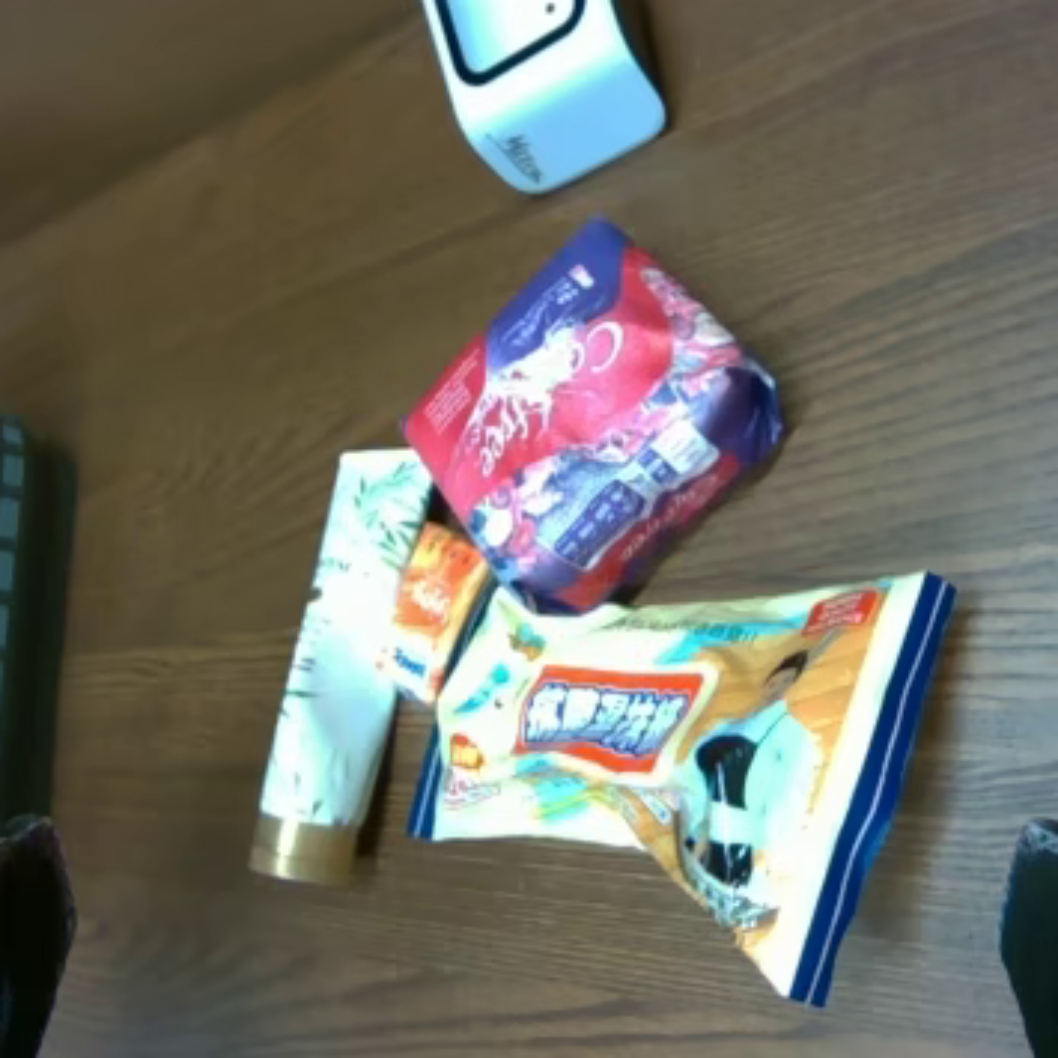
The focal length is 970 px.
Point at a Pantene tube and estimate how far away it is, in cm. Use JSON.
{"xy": [338, 704], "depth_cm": 45.1}
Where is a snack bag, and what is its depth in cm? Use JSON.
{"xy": [689, 731], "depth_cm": 32.0}
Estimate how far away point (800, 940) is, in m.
0.280
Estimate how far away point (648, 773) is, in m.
0.323
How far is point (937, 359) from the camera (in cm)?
36.4
